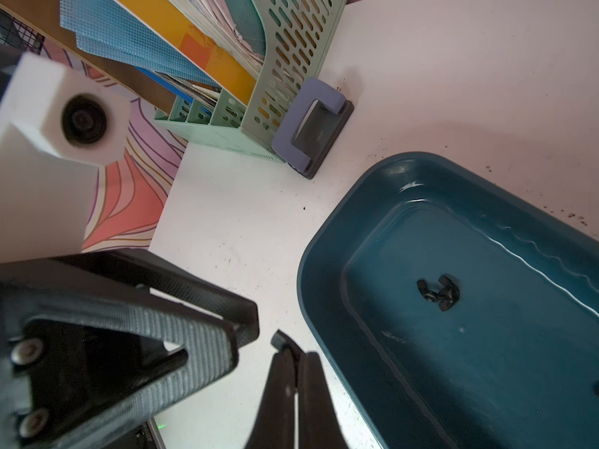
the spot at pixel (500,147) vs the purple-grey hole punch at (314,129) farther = purple-grey hole punch at (314,129)
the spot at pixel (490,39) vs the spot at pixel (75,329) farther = spot at pixel (490,39)
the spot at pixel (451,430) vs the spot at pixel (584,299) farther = spot at pixel (451,430)
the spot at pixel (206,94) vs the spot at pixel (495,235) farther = spot at pixel (206,94)
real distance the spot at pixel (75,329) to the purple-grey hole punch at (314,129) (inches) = 12.5
